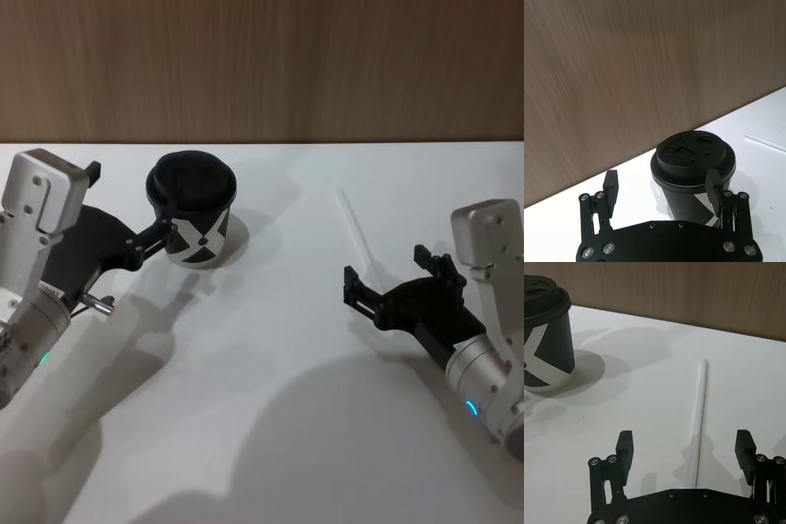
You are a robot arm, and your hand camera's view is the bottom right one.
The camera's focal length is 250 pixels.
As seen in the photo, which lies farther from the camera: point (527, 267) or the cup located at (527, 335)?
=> point (527, 267)
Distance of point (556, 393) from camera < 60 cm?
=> Yes.
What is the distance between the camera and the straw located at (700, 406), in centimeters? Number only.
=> 27.4
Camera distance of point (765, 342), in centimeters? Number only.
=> 35.9
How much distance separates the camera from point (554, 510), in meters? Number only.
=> 0.198
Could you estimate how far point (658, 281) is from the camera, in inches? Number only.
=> 14.4
